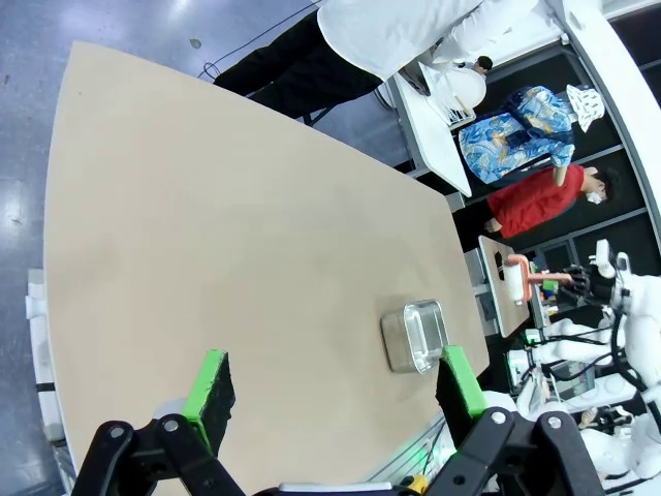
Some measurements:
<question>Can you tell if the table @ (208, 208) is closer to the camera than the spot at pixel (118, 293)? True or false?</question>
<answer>false</answer>
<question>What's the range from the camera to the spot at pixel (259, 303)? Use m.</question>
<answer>0.449</answer>
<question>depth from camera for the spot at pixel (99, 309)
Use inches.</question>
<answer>11.4</answer>
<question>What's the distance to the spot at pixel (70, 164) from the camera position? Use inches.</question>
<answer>11.6</answer>
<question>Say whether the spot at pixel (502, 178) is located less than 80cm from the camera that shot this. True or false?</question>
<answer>false</answer>
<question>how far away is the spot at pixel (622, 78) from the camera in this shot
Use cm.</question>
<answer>293.6</answer>
